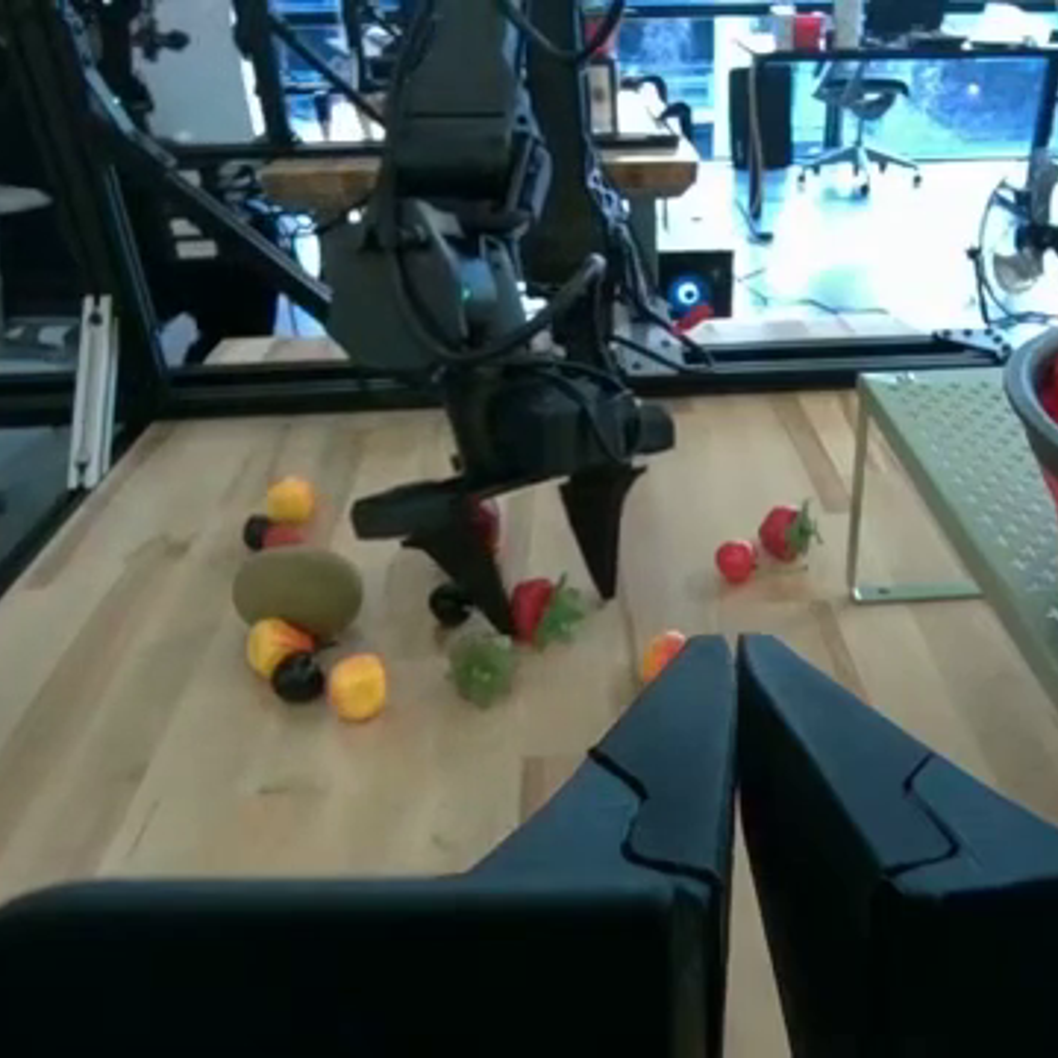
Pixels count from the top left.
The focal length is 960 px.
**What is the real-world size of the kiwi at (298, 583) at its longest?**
6.8cm

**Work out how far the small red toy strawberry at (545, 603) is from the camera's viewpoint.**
52.0cm

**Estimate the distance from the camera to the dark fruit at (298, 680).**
47.8cm

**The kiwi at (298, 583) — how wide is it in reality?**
3.9cm

